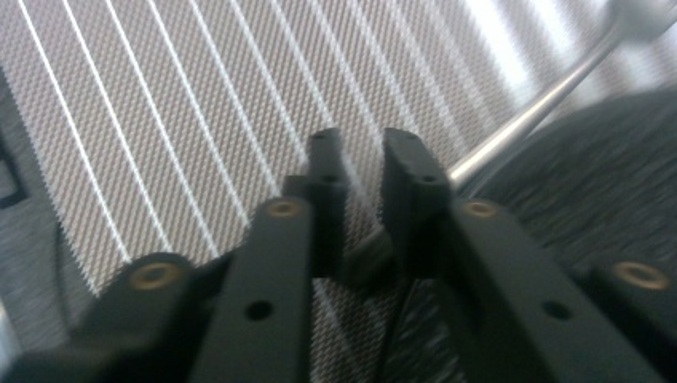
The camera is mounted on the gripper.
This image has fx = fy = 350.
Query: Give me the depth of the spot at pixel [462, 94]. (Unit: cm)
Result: 12.2
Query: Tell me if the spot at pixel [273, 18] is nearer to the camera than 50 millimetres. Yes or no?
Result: no
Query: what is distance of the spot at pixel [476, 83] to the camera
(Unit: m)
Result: 0.123
